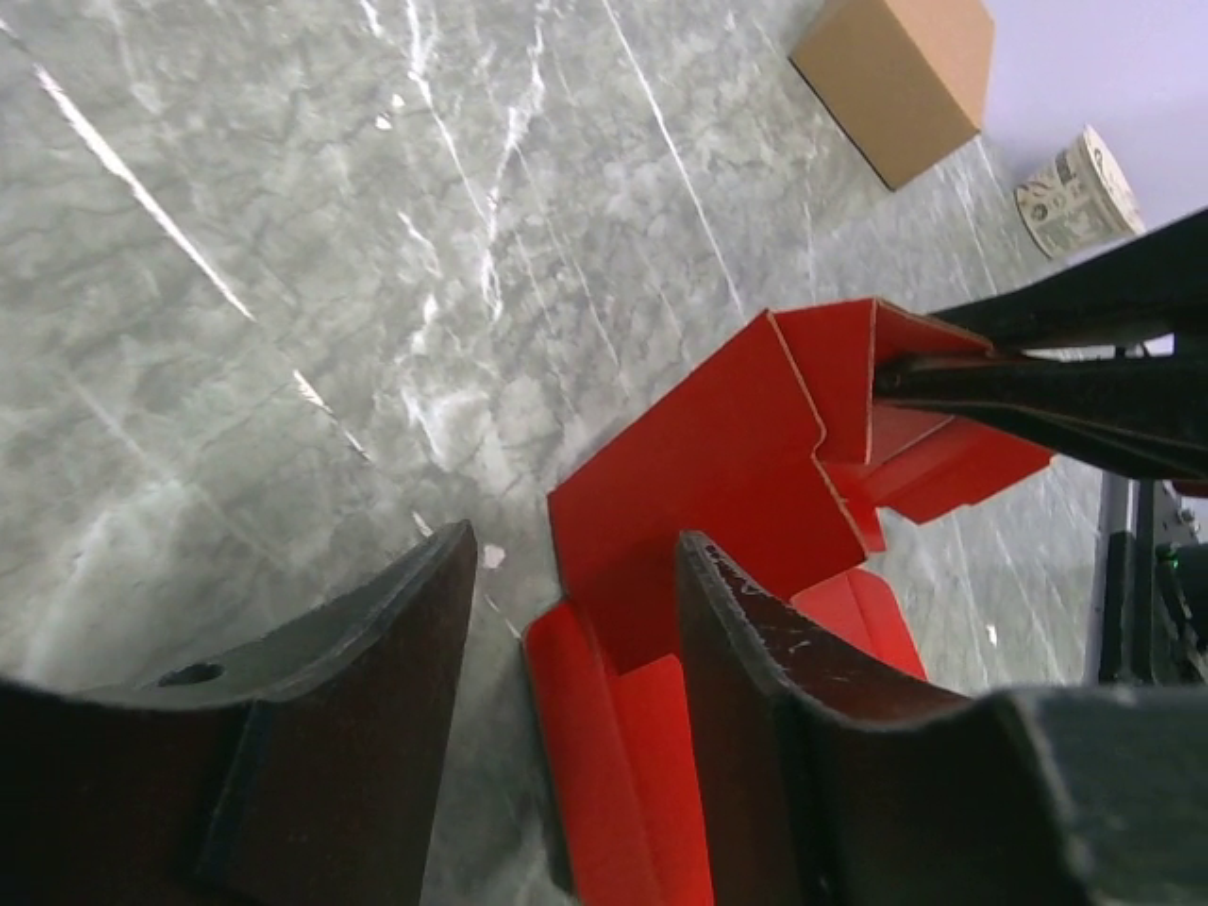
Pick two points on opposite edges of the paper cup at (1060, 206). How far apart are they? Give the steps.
Actual size ≈ 7.6 cm
Opposite edges: (1026, 224), (1122, 176)
Size in pixels = √((1122 - 1026)² + (224 - 176)²) = 107 px
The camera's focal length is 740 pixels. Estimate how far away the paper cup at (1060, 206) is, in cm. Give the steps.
Distance = focal length · actual size / size in pixels = 740 · 7.6 / 107 = 52.6 cm
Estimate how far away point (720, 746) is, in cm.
9.3
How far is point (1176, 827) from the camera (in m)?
0.030
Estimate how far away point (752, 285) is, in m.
0.287
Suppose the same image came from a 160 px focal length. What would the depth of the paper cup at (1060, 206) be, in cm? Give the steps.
Distance = focal length · actual size / size in pixels = 160 · 7.6 / 107 = 11.4 cm
